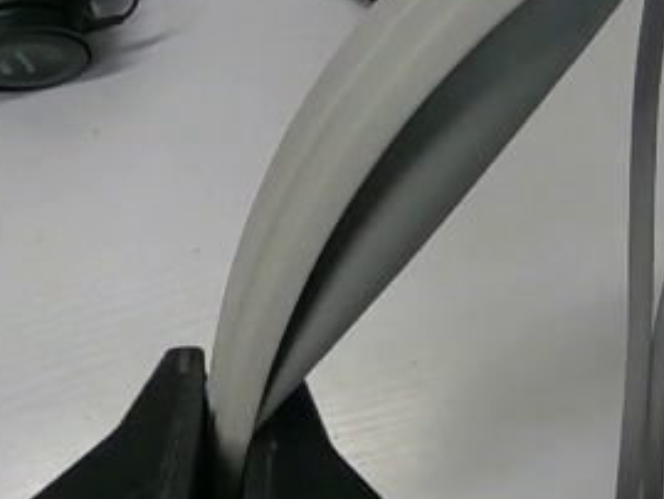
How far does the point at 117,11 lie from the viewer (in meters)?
0.48

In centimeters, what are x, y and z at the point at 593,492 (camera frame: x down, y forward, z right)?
(9.9, 39.7, 10.6)

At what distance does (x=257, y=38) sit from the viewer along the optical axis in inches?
18.35

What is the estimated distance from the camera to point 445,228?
43.2cm

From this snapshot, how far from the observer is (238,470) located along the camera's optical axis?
105mm

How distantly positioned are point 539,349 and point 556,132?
0.10m

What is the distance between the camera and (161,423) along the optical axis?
0.366 feet

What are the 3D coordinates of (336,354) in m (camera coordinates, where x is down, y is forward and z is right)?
(0.046, 0.424, 0.002)

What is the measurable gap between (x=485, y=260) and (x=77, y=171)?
196 mm

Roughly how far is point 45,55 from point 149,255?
0.10m

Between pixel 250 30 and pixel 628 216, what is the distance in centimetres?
19.4

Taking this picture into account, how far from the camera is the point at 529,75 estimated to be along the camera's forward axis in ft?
0.36

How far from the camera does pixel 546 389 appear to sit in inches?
16.13

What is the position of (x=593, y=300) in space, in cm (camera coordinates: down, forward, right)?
(2.2, 41.6, 11.0)

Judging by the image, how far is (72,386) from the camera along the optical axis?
1.427 feet

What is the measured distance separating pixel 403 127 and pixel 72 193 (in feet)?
1.23

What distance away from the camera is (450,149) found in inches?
4.33
